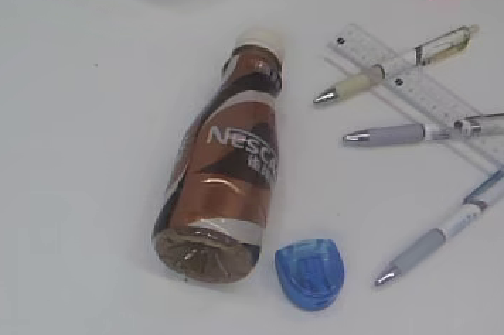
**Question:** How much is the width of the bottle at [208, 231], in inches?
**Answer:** 2.1 in

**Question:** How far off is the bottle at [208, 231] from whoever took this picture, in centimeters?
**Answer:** 35.1 cm

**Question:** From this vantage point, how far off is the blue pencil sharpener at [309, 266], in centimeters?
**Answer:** 39.5 cm

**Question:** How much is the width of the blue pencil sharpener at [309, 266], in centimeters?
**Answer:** 3.7 cm

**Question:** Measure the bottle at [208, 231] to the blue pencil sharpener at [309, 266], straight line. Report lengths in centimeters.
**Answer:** 7.0 cm

